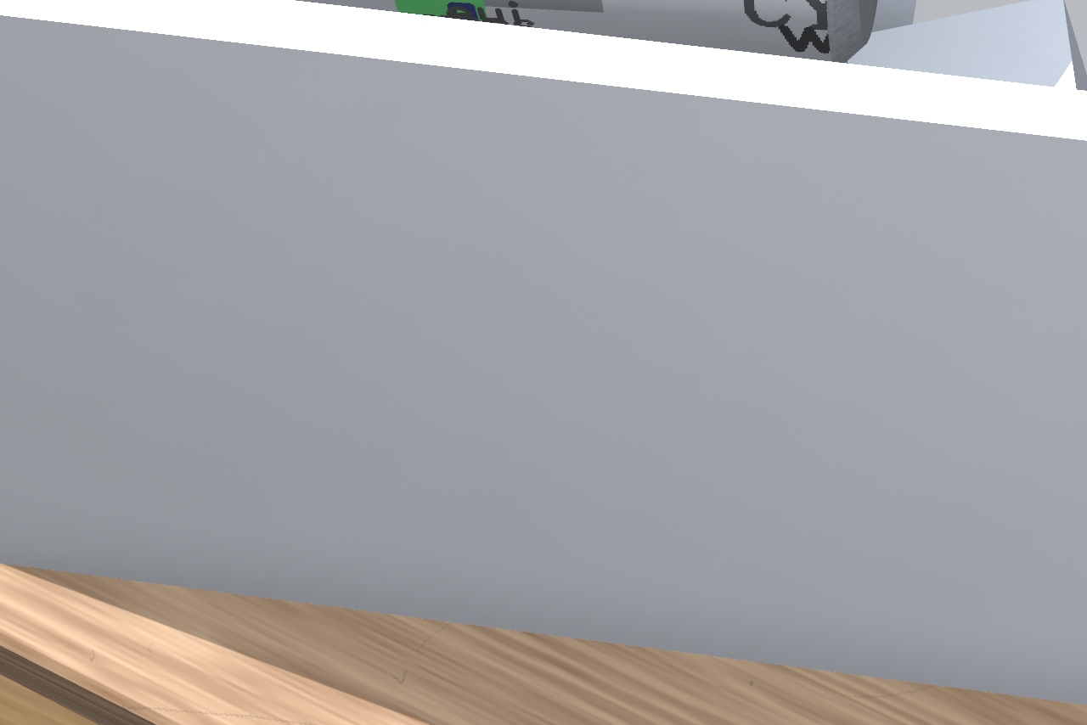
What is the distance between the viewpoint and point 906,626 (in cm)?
53.5

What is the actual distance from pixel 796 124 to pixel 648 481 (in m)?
0.130

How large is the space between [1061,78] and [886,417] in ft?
0.264

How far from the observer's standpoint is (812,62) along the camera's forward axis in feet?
1.217

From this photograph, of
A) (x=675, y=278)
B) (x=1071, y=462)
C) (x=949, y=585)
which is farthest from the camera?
(x=949, y=585)

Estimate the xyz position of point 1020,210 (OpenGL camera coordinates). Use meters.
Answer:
(0.068, 0.022, -0.384)

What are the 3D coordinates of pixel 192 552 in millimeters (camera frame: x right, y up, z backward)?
(-72, -39, -554)

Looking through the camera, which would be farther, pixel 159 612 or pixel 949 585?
pixel 159 612

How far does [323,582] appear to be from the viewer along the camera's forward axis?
1.835 feet

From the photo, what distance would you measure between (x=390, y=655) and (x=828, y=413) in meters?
0.149

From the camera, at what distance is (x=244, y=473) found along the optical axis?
0.512 meters

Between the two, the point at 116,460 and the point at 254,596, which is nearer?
the point at 116,460

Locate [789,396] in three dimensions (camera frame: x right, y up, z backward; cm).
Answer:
(4.1, -0.6, -44.9)

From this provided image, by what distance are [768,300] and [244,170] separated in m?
0.083

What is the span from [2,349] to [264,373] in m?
0.048

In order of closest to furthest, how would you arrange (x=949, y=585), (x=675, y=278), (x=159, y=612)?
(x=675, y=278) → (x=949, y=585) → (x=159, y=612)

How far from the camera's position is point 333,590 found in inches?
22.15

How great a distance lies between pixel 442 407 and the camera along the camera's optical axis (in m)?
0.472

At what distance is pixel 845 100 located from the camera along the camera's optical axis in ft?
1.208

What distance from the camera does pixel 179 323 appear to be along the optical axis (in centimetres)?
45.7

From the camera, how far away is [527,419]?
472mm

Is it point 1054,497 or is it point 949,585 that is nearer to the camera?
point 1054,497

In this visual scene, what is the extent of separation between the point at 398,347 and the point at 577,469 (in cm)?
5.1
